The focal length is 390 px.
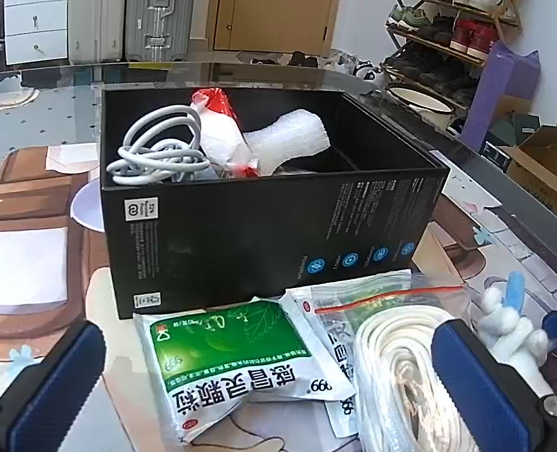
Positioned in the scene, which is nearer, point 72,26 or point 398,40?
point 72,26

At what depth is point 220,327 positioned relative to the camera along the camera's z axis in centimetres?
17.4

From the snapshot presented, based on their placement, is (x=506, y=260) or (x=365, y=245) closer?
(x=365, y=245)

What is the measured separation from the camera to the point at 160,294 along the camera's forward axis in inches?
6.80

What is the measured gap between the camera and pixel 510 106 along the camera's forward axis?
1.326m

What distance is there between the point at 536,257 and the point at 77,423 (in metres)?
0.338

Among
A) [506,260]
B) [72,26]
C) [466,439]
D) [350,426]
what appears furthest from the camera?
[72,26]

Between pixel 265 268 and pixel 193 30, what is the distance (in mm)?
2494

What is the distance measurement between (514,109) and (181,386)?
5.427 feet

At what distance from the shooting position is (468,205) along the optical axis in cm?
32.9

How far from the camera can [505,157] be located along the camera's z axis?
1280 millimetres

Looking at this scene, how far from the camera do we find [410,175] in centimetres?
18.9

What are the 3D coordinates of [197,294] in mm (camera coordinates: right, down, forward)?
(-39, 33, 181)

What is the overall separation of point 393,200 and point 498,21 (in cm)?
155.7

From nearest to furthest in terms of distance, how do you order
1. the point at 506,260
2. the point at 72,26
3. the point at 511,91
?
the point at 506,260, the point at 511,91, the point at 72,26

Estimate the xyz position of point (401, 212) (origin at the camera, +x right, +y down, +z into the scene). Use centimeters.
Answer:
(6.6, -0.7, 20.4)

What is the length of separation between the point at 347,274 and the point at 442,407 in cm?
10.0

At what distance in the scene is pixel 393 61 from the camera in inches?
71.79

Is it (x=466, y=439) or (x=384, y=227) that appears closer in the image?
(x=466, y=439)

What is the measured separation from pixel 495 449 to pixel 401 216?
0.496 ft

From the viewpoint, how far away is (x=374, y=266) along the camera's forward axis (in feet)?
0.740

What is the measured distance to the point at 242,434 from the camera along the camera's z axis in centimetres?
14.1

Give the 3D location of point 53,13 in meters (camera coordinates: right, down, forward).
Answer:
(-1.103, -1.034, 1.479)
